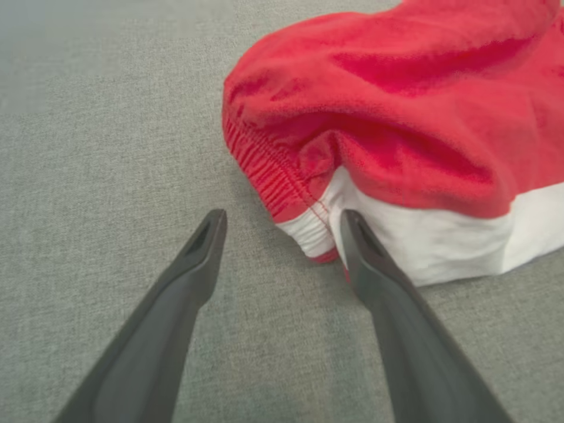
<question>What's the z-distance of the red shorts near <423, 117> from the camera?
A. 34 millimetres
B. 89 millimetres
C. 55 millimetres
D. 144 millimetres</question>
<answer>B. 89 millimetres</answer>
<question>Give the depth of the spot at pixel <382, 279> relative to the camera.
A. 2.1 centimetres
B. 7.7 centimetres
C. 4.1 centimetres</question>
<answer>B. 7.7 centimetres</answer>
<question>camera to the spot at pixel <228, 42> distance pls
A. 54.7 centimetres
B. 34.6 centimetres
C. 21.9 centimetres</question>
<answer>C. 21.9 centimetres</answer>
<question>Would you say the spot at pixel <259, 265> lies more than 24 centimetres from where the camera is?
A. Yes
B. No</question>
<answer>B. No</answer>
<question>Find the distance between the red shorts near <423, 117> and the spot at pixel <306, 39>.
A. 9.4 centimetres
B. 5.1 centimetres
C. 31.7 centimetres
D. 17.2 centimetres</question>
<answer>B. 5.1 centimetres</answer>
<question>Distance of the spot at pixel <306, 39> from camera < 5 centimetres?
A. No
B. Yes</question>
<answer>A. No</answer>
